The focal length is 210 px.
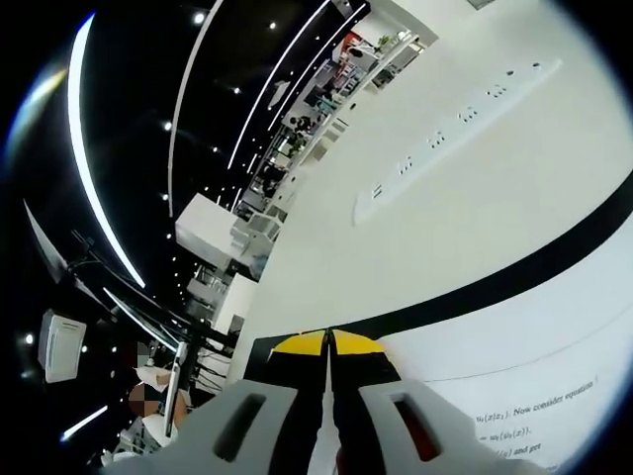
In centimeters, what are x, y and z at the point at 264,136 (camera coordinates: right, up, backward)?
(-163.7, 287.6, -498.8)

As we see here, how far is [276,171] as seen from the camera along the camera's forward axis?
477.4 cm

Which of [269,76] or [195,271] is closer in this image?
[269,76]

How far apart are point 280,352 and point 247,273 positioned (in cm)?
422.3

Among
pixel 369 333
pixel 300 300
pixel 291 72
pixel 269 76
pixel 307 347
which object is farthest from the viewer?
pixel 291 72

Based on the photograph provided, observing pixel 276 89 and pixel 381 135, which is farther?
pixel 276 89

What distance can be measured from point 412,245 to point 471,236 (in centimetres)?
4.3

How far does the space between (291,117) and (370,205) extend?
572.9 cm

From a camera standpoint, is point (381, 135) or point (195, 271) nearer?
point (381, 135)

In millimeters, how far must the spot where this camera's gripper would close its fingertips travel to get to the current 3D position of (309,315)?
82

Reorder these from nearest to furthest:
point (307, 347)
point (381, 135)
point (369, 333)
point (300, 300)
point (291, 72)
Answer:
point (307, 347)
point (369, 333)
point (300, 300)
point (381, 135)
point (291, 72)

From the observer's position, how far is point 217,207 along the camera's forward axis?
14.070 ft

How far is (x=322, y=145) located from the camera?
2753mm

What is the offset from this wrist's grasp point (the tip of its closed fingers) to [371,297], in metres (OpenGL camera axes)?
(0.028, 0.023, -0.013)

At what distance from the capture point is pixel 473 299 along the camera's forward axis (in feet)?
0.237

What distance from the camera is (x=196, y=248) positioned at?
4064 mm

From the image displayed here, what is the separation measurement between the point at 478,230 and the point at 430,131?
14.1 centimetres

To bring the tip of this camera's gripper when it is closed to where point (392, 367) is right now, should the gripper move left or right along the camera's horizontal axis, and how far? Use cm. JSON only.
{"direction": "right", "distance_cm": 2.4}

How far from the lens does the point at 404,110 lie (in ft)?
0.893

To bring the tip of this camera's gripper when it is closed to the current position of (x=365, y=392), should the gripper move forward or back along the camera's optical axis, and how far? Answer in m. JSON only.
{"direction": "back", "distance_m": 0.071}

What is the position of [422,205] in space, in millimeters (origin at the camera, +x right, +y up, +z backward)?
(71, 27, -138)

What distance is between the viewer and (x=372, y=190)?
0.228m

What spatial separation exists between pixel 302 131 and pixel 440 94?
5388mm

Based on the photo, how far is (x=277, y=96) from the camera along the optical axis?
4646mm

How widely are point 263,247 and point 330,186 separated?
134.57 inches

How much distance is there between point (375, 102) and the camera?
0.516m

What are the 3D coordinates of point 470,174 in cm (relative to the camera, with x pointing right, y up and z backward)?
(9.4, 4.3, -10.6)
